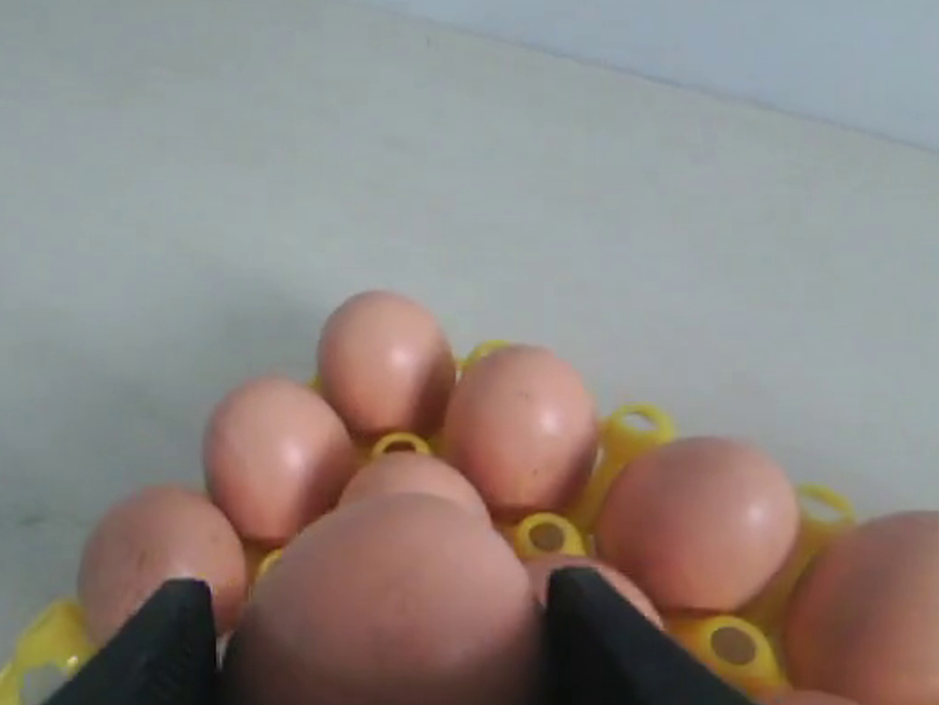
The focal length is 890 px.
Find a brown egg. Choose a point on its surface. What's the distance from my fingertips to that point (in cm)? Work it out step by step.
Where the fingertips would meet: at (377, 642), depth ≈ 12.0 cm
Brown egg: at (382, 676), depth ≈ 10.0 cm
Ahead = object depth - fingertip depth = 10.0 - 12.0 = -2.0 cm
Right of the fingertips ≈ 0.0 cm
Down from the fingertips ≈ -0.2 cm
Straight-line distance = √(ahead² + right² + down²) = √((-2.0)² + 0.0² + (-0.2)²) = 2.0 cm
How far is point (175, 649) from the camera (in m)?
0.10
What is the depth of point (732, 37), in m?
0.39
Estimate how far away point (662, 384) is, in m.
0.32
